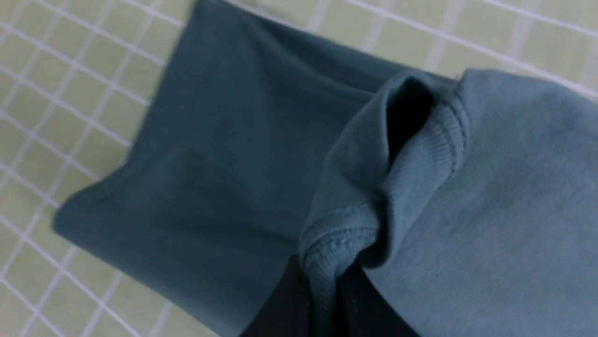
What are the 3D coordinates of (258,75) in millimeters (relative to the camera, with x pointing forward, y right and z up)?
(327, -38, 78)

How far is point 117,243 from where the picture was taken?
1.079 ft

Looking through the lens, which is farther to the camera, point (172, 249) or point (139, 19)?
point (139, 19)

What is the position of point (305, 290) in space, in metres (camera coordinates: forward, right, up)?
(0.093, -0.001, -0.025)

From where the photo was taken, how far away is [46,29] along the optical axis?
16.12 inches

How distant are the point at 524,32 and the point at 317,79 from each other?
0.491 ft

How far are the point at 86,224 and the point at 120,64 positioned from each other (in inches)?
5.61

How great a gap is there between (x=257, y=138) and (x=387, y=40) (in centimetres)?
12.4

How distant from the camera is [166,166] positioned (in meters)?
0.338

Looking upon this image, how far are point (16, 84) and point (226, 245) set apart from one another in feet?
0.898

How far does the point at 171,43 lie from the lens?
0.370m

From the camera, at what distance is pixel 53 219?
0.354m

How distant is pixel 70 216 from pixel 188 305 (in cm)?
13.0

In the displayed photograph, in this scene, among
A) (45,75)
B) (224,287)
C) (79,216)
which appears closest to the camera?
(224,287)

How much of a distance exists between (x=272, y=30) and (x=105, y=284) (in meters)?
0.238

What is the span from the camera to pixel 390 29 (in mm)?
325

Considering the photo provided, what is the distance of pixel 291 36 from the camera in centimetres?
33.6

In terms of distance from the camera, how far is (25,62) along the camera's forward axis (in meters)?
0.406

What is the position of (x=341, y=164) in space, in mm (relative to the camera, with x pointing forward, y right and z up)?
(84, 7, 2)

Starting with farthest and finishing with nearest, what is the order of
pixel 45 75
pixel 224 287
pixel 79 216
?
pixel 45 75, pixel 79 216, pixel 224 287

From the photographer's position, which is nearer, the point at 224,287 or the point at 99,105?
the point at 224,287

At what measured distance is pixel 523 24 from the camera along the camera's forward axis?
0.992ft
